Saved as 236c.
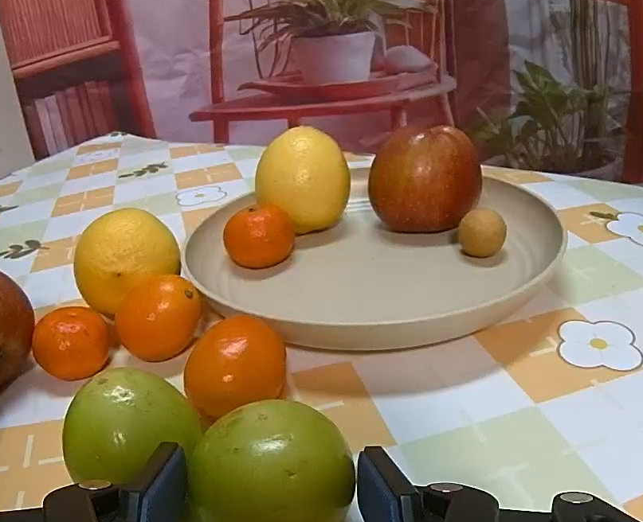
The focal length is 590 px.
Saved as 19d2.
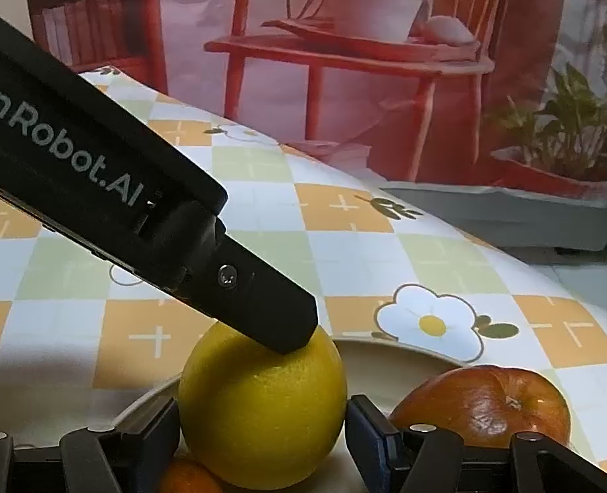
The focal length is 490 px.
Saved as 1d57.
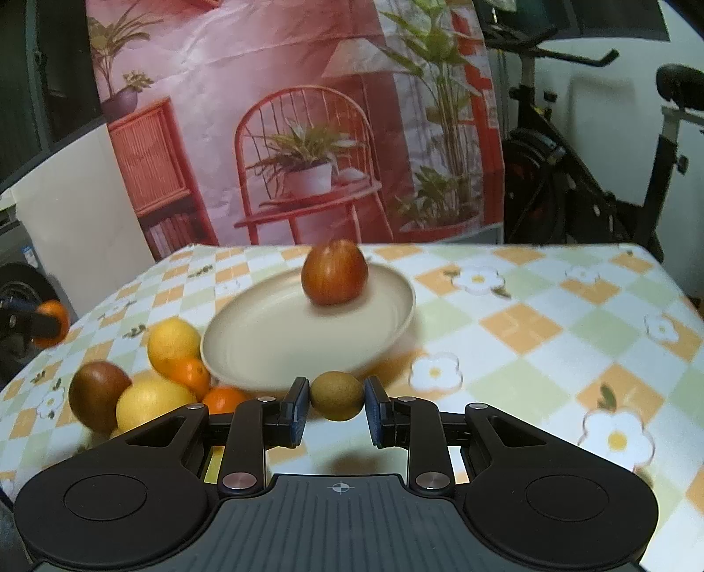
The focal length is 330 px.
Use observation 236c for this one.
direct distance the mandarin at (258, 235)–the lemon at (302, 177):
46 mm.
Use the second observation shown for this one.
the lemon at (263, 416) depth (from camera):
119 mm.
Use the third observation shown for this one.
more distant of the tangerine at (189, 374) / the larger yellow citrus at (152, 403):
The tangerine.
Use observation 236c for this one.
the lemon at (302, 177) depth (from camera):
334 mm.
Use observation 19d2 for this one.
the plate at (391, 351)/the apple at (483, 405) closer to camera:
The apple.
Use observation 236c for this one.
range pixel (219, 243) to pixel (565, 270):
190 mm.
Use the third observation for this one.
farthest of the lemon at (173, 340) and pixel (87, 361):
Pixel (87, 361).
